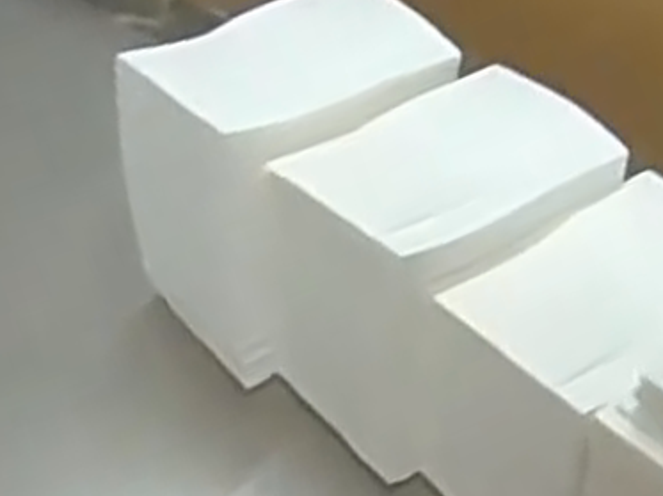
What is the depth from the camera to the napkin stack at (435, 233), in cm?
46.3
